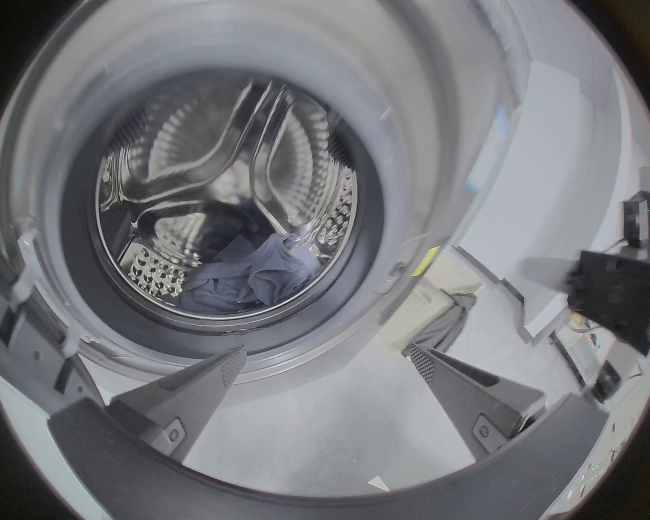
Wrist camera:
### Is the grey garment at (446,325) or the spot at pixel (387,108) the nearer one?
spot at pixel (387,108)

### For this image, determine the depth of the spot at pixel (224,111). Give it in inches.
8.7

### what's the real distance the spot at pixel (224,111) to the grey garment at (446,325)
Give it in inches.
28.6

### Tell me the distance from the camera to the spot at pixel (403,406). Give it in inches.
18.0

